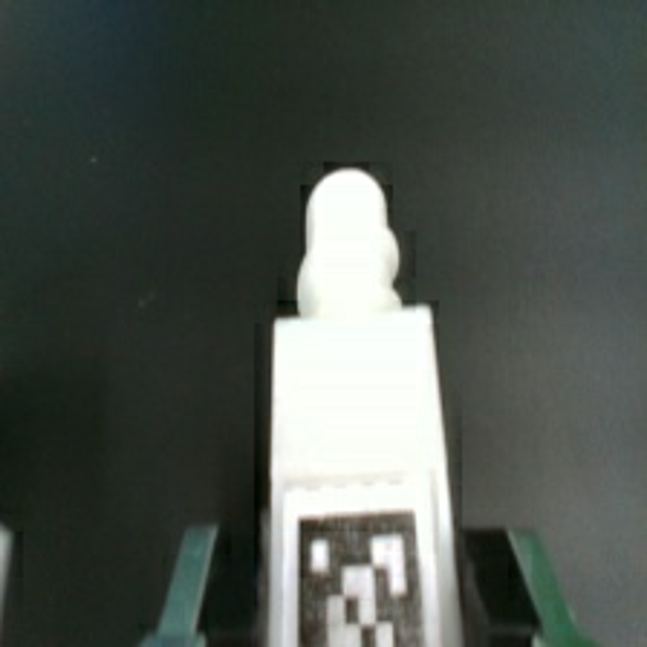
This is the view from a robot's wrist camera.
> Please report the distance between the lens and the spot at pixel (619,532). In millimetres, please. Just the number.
107
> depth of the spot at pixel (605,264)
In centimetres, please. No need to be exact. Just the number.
13
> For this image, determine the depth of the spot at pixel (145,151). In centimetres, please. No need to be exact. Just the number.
15
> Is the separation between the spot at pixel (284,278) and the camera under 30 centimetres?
yep
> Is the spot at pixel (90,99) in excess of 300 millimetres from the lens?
nope
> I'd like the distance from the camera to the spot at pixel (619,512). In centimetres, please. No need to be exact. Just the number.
11
